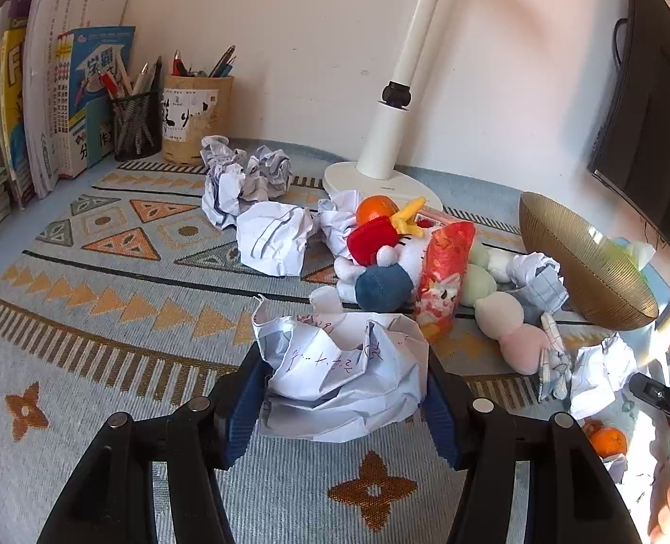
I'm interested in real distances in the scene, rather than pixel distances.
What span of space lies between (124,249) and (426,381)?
0.766 feet

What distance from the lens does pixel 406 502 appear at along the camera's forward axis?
0.349ft

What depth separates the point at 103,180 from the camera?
10.46 inches

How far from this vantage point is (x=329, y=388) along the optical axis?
3.37 inches

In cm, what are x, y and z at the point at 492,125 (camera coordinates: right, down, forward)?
(25.7, -24.0, 38.5)

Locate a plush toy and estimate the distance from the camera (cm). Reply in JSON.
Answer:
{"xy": [379, 264], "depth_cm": 18.3}

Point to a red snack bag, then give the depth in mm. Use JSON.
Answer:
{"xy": [443, 269], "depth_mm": 158}

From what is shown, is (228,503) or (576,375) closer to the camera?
(228,503)

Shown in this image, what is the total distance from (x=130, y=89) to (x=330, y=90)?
286 mm

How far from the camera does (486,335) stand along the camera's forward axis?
0.208m

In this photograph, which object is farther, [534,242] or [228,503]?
[534,242]

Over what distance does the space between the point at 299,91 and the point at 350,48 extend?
3.84 inches

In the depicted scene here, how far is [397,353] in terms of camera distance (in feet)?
0.284

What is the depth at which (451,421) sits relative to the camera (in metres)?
0.068

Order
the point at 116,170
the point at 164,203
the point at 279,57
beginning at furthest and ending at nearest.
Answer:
the point at 279,57 > the point at 116,170 > the point at 164,203

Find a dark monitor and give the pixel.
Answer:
(659,145)

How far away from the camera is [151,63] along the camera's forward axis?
0.956ft

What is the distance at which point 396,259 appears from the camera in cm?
18.5

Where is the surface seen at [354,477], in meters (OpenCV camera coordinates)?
(0.009, 0.098, 0.115)

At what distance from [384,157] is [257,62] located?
229 mm

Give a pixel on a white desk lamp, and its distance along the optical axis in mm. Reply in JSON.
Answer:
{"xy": [384, 164], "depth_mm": 355}
